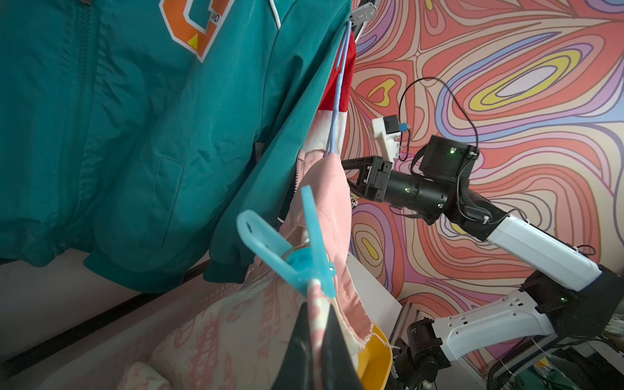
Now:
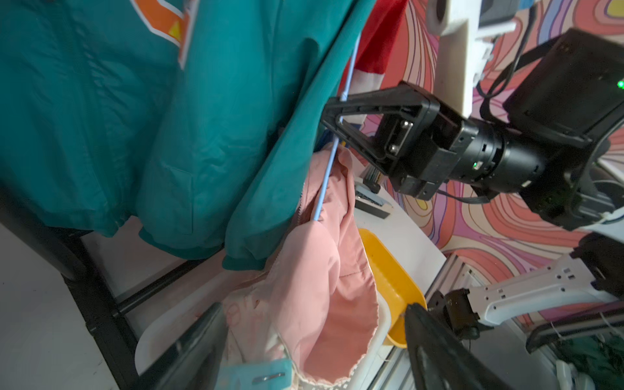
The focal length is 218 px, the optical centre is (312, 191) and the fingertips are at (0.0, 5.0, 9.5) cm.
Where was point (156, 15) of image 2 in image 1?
[179, 28]
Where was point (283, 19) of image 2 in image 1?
[278, 43]
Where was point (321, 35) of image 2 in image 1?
[306, 54]
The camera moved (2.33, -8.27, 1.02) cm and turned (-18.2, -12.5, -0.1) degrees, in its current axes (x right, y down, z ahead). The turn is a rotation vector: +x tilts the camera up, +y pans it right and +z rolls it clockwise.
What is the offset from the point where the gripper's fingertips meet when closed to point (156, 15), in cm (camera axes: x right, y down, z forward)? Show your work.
Match in image 1: (179, 28)
Lens distortion: small
With the camera's turn undone = (179, 28) rotated by (18.2, 12.5, 0.1) degrees = (204, -85)
Parallax in y = -85 - 15 = -100 px
Pixels from centre = -85 - 191 = -276 px
Depth = (focal length * move down - pixels from centre * move ahead) / parallax = (218 * (-8.27) - (-276) * 1.02) / (-100) = (-1802.86 - (-281.52)) / (-100) = -1521.34 / (-100) = 15.2 cm
Right of the camera ~ -11.0 cm
Down from the camera ~ -11.5 cm
Offset = (right, down, depth) - fingertips = (-11.0, -11.5, 15.2) - (0.0, 5.0, 9.5) = (-11.0, -16.5, 5.7) cm
Between the fingers? no
